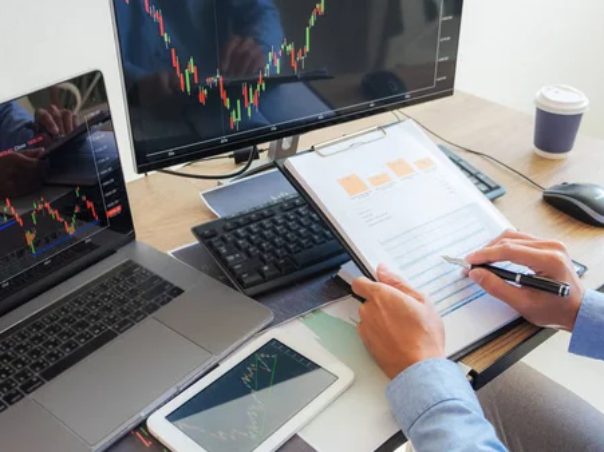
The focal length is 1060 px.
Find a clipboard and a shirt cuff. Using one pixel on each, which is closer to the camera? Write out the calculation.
Clipboard: at (466, 199), depth ≈ 118.9 cm
Shirt cuff: at (427, 389), depth ≈ 97.1 cm
Depths: 97.1 < 118.9
Answer: shirt cuff
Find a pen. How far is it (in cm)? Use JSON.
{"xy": [518, 277], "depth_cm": 107.5}
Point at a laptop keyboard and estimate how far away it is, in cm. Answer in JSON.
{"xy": [50, 343], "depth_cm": 104.0}
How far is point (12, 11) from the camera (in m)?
1.269
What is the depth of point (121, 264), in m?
1.140
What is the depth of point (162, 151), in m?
1.123
